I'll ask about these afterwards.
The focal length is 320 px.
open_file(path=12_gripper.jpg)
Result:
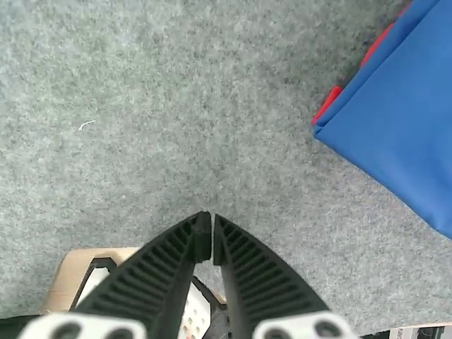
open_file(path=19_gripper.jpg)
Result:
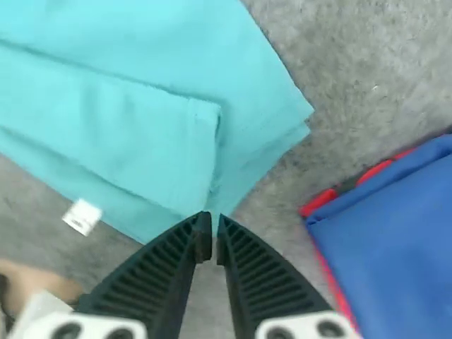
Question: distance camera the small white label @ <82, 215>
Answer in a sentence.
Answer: The camera is separated from the small white label @ <82, 215> by 7.2 inches.

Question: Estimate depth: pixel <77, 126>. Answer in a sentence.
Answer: Looking through the camera, pixel <77, 126> is about 6.8 inches away.

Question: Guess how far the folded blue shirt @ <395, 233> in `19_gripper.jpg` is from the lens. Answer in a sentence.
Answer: Seen from the camera, the folded blue shirt @ <395, 233> in `19_gripper.jpg` lies at a depth of 8.1 inches.

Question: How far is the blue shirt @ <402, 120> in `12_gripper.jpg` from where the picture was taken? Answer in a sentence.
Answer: The blue shirt @ <402, 120> in `12_gripper.jpg` is at a depth of 7.3 inches.

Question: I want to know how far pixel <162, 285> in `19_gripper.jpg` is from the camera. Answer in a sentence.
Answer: The estimated depth of pixel <162, 285> in `19_gripper.jpg` from the camera is 3.6 inches.

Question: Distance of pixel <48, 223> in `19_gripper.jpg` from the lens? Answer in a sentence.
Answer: Pixel <48, 223> in `19_gripper.jpg` sits 7.0 inches from the camera.

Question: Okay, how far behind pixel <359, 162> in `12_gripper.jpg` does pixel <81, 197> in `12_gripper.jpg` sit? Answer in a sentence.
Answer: Taking pixel <359, 162> in `12_gripper.jpg` as the reference, pixel <81, 197> in `12_gripper.jpg` is farther away by 1.4 inches.

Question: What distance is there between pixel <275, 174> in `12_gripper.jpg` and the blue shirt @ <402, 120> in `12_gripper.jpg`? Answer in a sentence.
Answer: A straight line from pixel <275, 174> in `12_gripper.jpg` to the blue shirt @ <402, 120> in `12_gripper.jpg` would be 3.4 inches long.

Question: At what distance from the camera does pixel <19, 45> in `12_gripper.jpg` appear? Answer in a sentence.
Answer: By my estimate, pixel <19, 45> in `12_gripper.jpg` is 7.7 inches from the camera.

